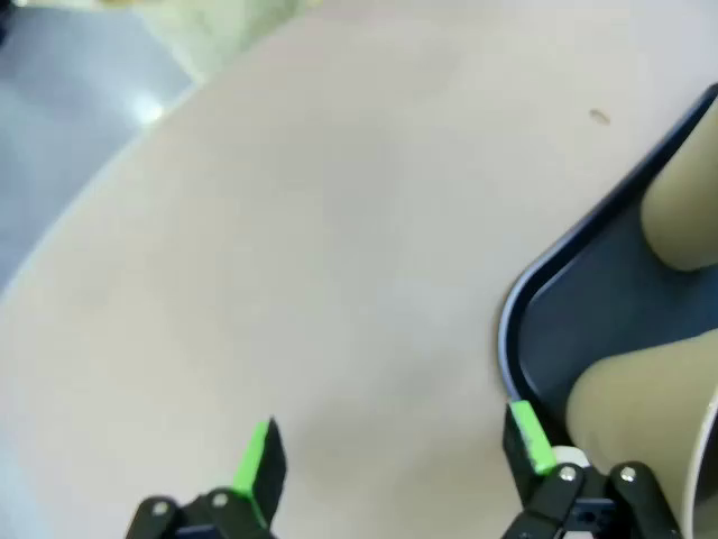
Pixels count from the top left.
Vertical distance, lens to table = 239 millimetres
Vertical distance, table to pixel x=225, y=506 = 157 millimetres
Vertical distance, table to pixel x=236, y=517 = 160 millimetres
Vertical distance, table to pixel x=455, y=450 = 0 millimetres
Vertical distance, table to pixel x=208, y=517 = 159 millimetres
